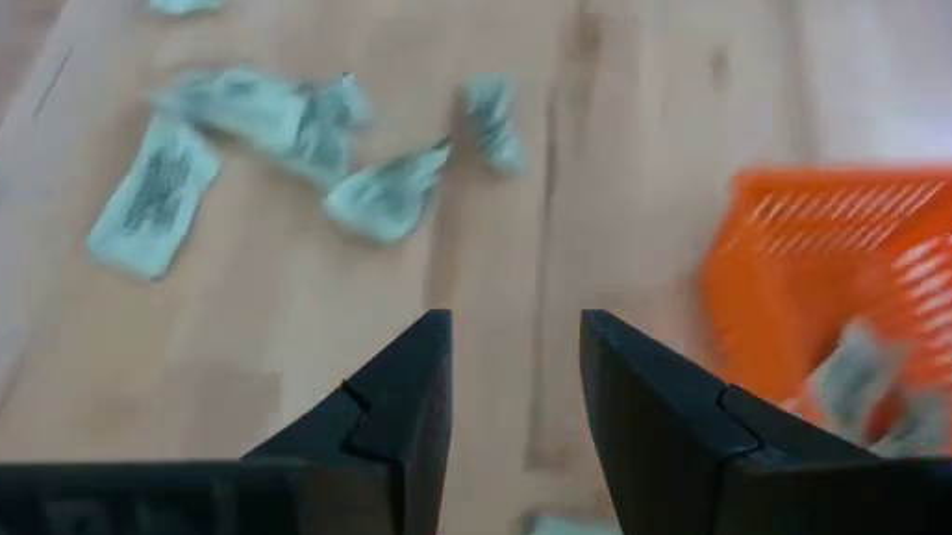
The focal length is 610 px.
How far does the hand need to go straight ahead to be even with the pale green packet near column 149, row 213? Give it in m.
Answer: 0.12 meters along the approach axis.
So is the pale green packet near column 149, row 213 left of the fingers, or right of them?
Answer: Pretty sure it's left.
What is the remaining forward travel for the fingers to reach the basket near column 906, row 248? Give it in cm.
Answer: Around 13 centimeters forward.
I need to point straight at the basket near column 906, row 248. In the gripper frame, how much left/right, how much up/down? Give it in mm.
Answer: It's 169 millimeters to the right and 35 millimeters down in the gripper's frame.
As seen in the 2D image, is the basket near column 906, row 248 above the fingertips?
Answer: Yes.
